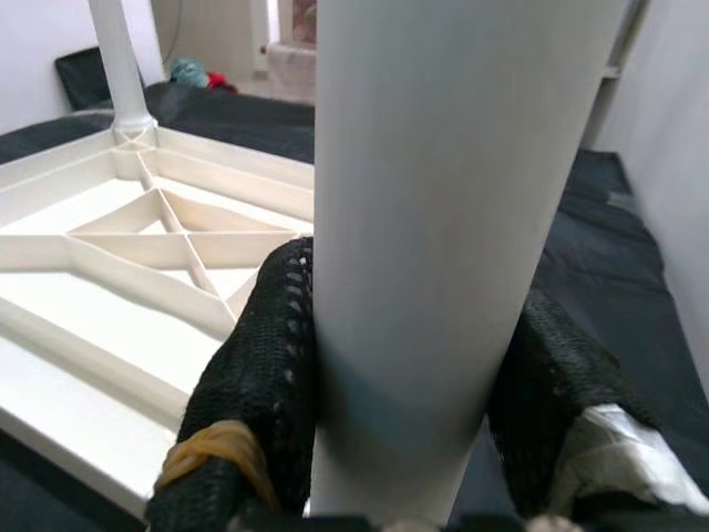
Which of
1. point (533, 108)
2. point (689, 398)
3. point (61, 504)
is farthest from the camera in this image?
point (689, 398)

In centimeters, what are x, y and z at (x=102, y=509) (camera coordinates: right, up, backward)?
(-14.2, -14.1, -25.5)

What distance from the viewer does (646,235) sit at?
571mm

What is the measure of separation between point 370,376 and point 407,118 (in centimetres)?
3.5

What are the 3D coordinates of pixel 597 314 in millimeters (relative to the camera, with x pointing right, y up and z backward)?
(238, -52, -438)

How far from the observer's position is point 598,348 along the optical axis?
6.4 centimetres

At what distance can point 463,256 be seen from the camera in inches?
2.12

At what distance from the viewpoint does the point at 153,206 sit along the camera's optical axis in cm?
45.3

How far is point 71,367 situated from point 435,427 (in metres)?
0.31

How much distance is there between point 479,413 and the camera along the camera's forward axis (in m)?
0.07

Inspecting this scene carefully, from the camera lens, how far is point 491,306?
58 millimetres

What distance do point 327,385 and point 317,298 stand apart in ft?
0.05

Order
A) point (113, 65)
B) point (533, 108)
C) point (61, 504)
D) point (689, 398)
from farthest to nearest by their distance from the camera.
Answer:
point (113, 65) > point (689, 398) > point (61, 504) > point (533, 108)

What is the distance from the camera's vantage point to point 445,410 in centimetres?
6.7

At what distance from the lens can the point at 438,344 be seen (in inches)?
2.32

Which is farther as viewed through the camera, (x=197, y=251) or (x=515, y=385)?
(x=197, y=251)

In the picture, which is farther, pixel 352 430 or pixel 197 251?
pixel 197 251

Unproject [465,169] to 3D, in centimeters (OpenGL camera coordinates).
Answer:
(1.3, 1.0, -5.1)

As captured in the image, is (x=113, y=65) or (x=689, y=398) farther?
(x=113, y=65)

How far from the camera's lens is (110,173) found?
1.783 feet

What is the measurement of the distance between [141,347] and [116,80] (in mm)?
359

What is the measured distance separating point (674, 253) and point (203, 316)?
503 mm

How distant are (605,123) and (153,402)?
0.86 meters
